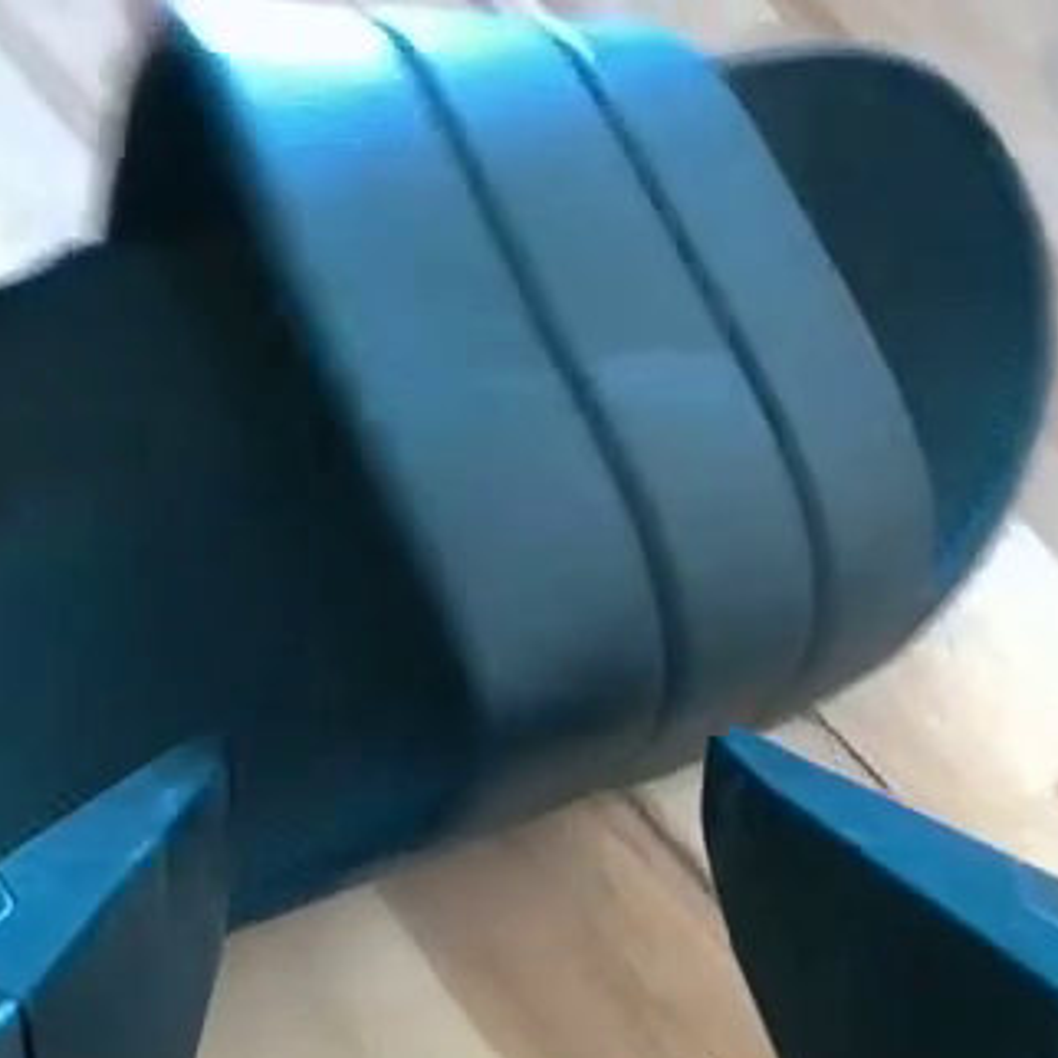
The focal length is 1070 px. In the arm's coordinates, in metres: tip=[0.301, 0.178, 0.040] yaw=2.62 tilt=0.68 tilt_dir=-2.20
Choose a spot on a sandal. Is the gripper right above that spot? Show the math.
Sandal: pixel (593, 461)
Where the gripper would land: (484, 777)
Gap right in the image ≈ 0.009 m
Gap up in the image ≈ 0.030 m
Image right, in the arm's axes = (cos(yaw), sin(yaw)) = (cos(2.62), sin(2.62)) = (-0.867, 0.498)
Image up, in the arm's axes = (-sin(yaw), cos(yaw)) = (-0.498, -0.867)
Move = gap right · image right + gap up · image up = 0.009 · (-0.867, 0.498) + 0.030 · (-0.498, -0.867) = (-0.023, -0.022) m
Target = tip + move = (0.301, 0.178) + (-0.023, -0.022) = (0.278, 0.156) m
Length of the move = √((-0.023)² + (-0.022)²) = 0.032 m
Lined up (within 0.02 m)? 0.032 ≥ 0.02, so no
